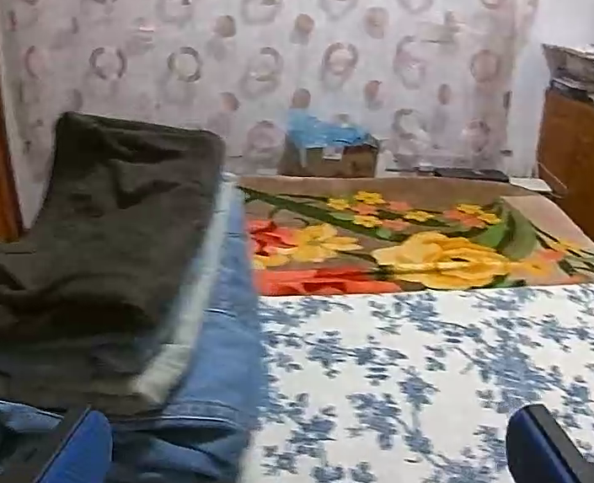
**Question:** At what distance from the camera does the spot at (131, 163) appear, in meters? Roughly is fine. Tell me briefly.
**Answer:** The spot at (131, 163) has a depth from the camera of 0.35 m.

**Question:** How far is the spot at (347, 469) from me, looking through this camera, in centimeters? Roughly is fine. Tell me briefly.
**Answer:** The spot at (347, 469) appears at a camera distance of 32 cm.

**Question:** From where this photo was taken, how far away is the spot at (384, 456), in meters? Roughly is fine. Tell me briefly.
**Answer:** The spot at (384, 456) has a depth from the camera of 0.33 m.

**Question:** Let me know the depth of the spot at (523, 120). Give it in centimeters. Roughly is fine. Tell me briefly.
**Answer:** The distance between the lens and the spot at (523, 120) is 222 cm.

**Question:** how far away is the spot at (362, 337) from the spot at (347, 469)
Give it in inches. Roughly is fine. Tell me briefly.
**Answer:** The straight-line distance between the spot at (347, 469) and the spot at (362, 337) is 6 in.

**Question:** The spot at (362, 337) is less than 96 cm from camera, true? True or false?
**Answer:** true

